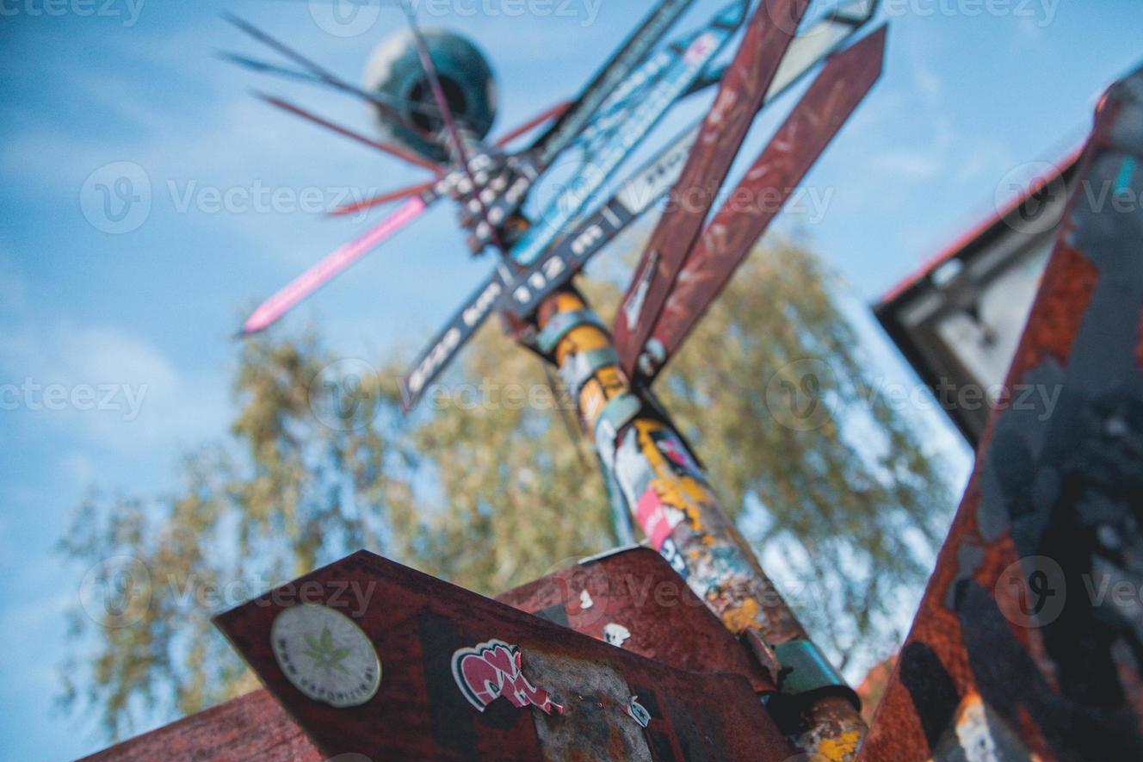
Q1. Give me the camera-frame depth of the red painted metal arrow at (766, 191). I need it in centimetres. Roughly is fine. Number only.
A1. 188

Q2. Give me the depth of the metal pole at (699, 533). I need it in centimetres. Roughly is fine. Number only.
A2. 180

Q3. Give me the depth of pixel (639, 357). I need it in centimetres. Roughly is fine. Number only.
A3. 210

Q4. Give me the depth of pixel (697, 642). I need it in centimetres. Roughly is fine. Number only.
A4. 145

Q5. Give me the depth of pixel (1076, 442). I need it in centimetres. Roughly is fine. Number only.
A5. 88

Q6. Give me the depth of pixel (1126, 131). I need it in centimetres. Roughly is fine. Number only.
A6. 86

